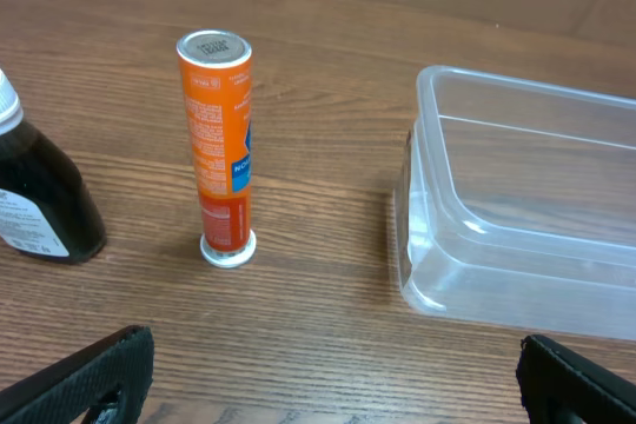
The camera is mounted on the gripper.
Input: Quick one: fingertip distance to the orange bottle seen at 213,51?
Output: Distance is 11.3 cm.
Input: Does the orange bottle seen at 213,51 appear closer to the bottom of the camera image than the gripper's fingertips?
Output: No.
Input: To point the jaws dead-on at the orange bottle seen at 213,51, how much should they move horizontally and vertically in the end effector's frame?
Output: It's 4.4 cm to the left and 6.4 cm up in the gripper's frame.
